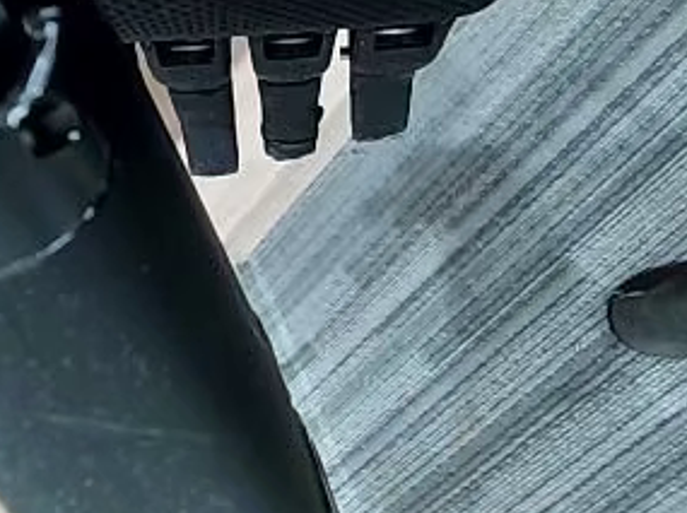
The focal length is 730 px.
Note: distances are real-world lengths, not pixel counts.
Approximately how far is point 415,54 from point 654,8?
0.55m

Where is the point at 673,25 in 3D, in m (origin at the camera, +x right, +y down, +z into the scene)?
(0.249, -0.180, 0.612)

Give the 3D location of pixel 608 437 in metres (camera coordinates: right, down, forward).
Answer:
(0.204, 0.142, 0.636)

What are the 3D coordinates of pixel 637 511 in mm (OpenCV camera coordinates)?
(222, 197, 629)

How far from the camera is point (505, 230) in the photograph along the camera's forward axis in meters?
0.67

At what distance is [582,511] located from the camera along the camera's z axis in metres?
0.64

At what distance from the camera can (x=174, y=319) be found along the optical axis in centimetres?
7.3

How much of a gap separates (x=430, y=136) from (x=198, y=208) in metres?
0.63

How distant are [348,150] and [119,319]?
66.8cm

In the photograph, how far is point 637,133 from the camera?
0.62m

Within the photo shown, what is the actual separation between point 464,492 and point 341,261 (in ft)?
0.77

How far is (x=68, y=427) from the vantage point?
2.81 inches

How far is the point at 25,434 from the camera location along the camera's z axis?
0.07m

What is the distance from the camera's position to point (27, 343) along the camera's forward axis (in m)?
0.07

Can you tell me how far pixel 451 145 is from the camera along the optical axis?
68.2 centimetres

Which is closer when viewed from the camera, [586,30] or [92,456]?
[92,456]

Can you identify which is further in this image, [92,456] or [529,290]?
[529,290]

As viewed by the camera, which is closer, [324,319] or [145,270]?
[145,270]

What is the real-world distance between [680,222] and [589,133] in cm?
9.6

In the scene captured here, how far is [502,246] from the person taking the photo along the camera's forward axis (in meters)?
0.67
